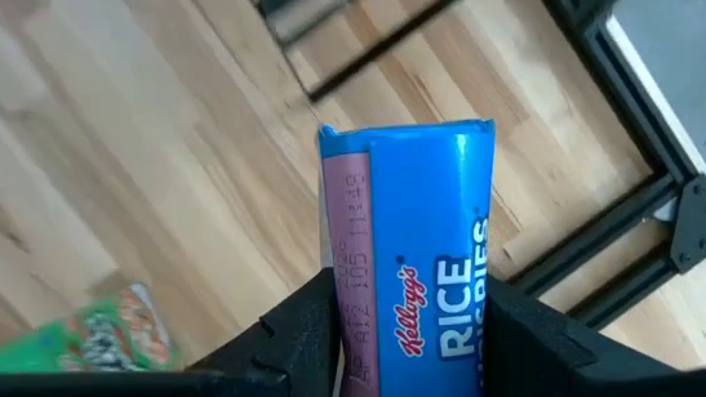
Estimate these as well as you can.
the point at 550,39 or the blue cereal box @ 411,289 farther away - The point at 550,39
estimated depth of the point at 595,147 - 34.9 centimetres
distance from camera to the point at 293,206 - 34.7 centimetres
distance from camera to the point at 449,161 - 7.9 centimetres
